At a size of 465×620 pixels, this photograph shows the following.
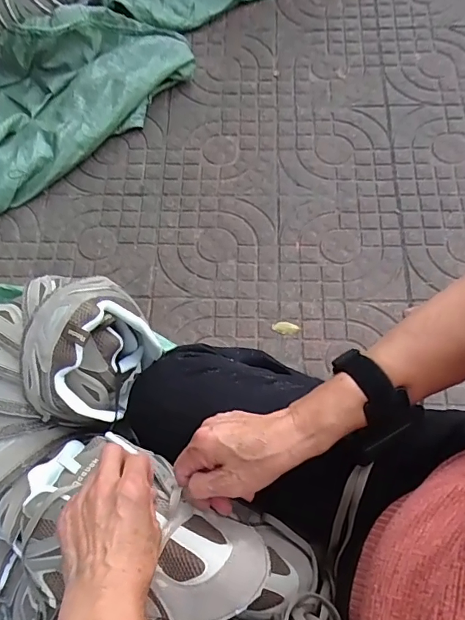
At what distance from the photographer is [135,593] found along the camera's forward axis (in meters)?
0.28

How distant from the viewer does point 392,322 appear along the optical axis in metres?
0.91

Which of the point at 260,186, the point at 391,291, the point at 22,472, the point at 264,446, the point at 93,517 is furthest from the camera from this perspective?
the point at 260,186

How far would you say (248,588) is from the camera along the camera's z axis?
1.095 feet

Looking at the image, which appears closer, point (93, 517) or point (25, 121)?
point (93, 517)

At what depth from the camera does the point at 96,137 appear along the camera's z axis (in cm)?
100.0

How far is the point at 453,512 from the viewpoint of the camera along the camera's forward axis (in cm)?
30.4

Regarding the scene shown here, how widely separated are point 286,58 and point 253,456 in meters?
1.07

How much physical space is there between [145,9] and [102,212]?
18.52 inches

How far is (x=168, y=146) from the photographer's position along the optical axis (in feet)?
3.50

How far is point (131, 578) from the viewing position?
28.4 cm

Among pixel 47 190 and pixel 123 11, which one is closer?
pixel 47 190

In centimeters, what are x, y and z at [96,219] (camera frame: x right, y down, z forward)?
(-28.4, -17.4, 97.6)

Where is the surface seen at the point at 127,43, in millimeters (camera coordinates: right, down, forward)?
(-236, -561, 1102)

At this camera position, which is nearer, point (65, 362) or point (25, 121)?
point (65, 362)

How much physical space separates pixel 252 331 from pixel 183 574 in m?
0.57

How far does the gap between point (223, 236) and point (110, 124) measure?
12.74 inches

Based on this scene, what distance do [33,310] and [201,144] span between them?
693 mm

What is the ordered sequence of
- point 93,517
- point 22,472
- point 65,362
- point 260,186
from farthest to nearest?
point 260,186 > point 22,472 > point 65,362 > point 93,517

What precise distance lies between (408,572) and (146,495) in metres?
0.19

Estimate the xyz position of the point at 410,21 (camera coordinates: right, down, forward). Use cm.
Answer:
(40.7, -65.3, 125.2)

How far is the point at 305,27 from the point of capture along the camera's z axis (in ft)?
4.01

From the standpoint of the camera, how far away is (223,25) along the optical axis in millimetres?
1193
